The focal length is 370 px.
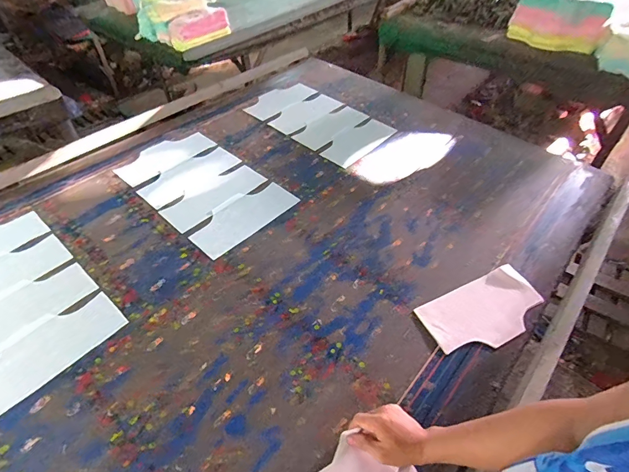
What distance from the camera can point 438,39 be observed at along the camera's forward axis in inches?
71.96

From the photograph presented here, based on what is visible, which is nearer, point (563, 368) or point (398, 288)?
point (398, 288)

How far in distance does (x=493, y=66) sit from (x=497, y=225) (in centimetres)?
129.1

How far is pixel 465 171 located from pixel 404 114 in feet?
1.096

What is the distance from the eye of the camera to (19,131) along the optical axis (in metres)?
1.371

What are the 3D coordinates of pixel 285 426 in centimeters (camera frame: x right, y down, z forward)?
(-4.9, 32.3, 62.8)

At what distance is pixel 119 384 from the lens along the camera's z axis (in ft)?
2.168

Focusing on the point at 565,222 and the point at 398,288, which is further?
the point at 565,222

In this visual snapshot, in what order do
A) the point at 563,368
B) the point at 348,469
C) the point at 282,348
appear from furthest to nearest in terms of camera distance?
the point at 563,368
the point at 282,348
the point at 348,469

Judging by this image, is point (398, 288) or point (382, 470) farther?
point (398, 288)

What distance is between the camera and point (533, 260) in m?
0.888

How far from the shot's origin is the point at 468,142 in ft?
3.926

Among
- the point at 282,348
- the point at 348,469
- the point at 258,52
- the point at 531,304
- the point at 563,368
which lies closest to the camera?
the point at 348,469

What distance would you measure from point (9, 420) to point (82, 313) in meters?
0.200

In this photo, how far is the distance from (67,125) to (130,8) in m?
1.107

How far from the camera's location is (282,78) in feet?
4.724

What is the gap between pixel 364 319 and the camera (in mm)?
762

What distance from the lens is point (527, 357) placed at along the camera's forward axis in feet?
2.369

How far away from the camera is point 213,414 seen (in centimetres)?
63.6

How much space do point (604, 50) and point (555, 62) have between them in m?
0.318

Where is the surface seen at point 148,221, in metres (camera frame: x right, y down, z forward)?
(-0.415, -0.035, 0.924)

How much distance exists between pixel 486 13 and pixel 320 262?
1509 mm

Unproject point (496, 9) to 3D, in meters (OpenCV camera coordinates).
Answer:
(0.807, -1.003, 1.641)
